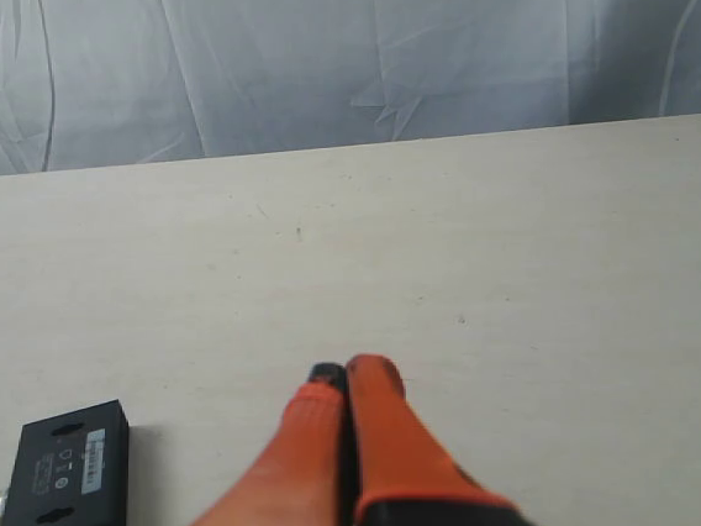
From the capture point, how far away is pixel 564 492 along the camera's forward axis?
30.1 centimetres

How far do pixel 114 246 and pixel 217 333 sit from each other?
186 mm

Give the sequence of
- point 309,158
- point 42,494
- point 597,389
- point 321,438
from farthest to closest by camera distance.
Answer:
point 309,158 → point 597,389 → point 42,494 → point 321,438

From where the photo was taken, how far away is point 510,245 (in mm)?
483

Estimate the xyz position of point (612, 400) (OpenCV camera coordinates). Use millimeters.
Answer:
(145, 76, 344)

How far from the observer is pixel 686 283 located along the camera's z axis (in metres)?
0.420

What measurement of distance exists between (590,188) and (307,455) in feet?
1.695

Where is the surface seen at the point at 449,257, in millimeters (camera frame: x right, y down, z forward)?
(78, -4, 478)

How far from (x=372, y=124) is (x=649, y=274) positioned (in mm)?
449

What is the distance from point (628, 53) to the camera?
0.714 meters

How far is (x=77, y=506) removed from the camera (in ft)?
0.962

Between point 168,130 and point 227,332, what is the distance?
0.491 metres

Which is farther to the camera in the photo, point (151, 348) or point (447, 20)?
point (447, 20)

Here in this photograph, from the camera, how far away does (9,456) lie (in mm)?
360

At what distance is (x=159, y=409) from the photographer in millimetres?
378

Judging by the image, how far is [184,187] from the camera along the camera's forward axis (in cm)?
64.8

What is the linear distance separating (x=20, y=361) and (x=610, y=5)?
685 mm

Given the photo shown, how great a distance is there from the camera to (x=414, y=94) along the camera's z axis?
30.28 inches

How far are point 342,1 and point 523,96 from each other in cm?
25.0

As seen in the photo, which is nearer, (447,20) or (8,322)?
(8,322)

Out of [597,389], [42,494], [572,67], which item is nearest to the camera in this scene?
[42,494]

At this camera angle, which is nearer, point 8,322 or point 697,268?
point 697,268

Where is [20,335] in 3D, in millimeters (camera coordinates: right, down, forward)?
(-248, 54, 459)
